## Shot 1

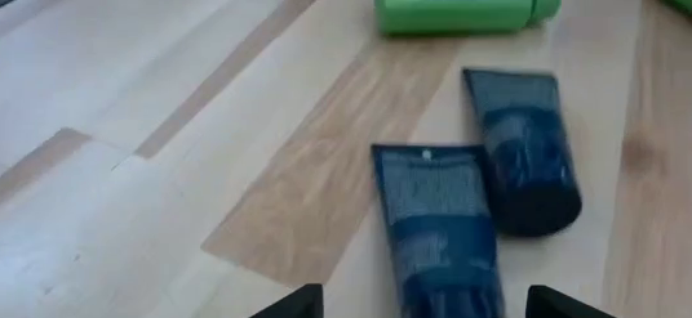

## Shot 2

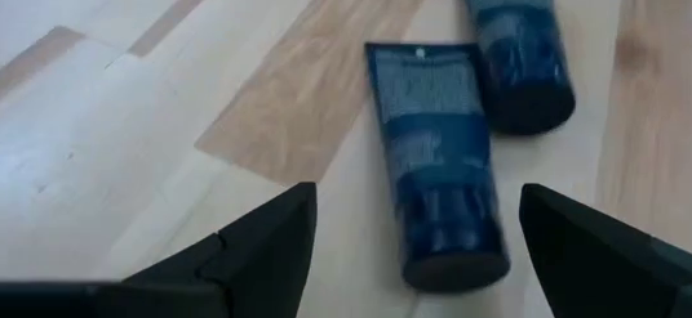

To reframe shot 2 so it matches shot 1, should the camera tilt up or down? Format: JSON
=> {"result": "up"}
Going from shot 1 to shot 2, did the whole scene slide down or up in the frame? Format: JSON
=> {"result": "up"}
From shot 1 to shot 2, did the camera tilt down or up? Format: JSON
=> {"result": "down"}
